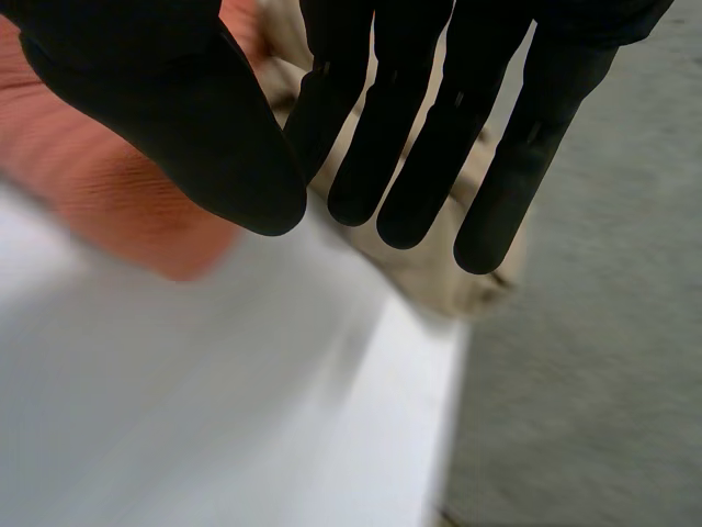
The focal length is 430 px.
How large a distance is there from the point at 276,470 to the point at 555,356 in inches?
28.78

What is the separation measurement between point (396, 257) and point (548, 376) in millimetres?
683

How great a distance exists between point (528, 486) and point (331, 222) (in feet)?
3.274

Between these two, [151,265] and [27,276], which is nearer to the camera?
[27,276]

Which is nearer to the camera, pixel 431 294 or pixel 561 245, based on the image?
pixel 431 294

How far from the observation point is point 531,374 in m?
0.812

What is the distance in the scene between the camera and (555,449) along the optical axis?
0.888 meters

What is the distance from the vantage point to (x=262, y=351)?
187mm

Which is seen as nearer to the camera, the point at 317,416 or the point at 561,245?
the point at 317,416

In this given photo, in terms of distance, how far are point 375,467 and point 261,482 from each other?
0.063 m

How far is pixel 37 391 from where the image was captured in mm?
126

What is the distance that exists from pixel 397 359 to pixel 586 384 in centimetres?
68.9

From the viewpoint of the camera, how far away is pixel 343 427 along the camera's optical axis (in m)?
0.198

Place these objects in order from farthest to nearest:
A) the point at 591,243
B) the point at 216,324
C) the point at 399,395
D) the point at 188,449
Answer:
the point at 591,243
the point at 399,395
the point at 216,324
the point at 188,449

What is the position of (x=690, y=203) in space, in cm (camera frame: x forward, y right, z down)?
(57.3, 46.0, -7.5)

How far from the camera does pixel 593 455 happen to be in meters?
0.861

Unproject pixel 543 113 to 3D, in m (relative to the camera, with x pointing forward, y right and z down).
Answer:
(0.113, 0.052, -0.039)

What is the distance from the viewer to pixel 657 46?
0.501m

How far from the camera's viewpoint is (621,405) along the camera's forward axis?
0.777 meters

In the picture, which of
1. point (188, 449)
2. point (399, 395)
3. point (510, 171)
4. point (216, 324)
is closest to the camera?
point (510, 171)

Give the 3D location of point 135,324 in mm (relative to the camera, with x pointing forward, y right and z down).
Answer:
(155, -76, 23)

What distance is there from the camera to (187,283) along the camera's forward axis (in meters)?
0.176
